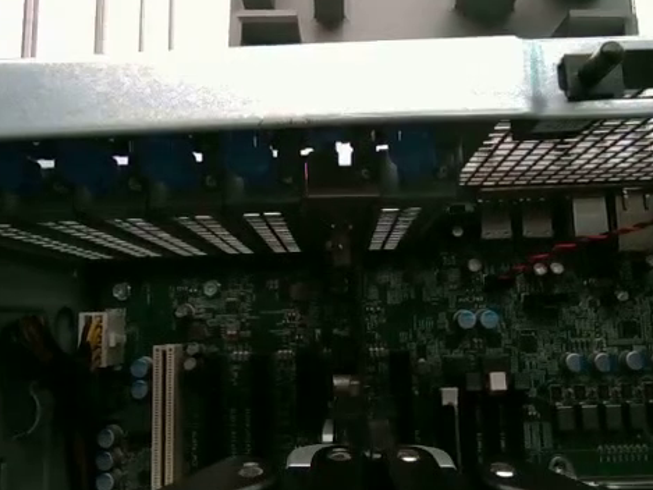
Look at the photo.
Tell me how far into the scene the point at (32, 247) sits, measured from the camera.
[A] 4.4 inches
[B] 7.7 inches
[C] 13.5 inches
[B] 7.7 inches
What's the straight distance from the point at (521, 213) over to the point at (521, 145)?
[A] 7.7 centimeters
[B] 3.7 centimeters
[A] 7.7 centimeters
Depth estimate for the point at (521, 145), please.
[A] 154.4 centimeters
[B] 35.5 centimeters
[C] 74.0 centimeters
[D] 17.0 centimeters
[D] 17.0 centimeters
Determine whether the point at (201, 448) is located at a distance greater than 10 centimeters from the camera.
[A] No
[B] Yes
[B] Yes
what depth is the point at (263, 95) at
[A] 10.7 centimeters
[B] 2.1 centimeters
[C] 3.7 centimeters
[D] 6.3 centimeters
[A] 10.7 centimeters
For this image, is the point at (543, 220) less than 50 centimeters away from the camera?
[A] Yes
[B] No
[A] Yes
